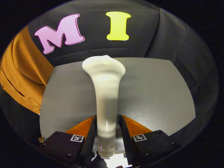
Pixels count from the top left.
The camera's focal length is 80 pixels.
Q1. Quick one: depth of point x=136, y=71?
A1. Depth: 23.2 centimetres.

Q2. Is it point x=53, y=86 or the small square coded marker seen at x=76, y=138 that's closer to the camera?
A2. Pretty sure it's the small square coded marker seen at x=76, y=138.

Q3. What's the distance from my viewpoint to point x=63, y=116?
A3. Its depth is about 14.9 centimetres.

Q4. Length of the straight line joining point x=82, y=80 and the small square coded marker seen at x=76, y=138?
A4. approx 18.2 centimetres

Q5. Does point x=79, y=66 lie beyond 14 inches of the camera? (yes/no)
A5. no

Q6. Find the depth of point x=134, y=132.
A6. It's 8.0 centimetres away.

